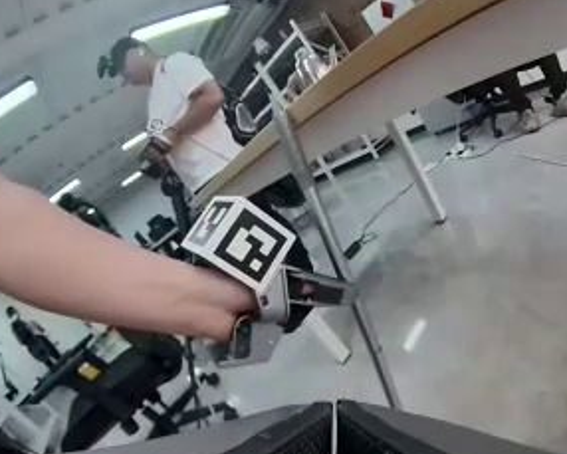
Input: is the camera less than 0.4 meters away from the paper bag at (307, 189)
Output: The camera can't see the paper bag from here.
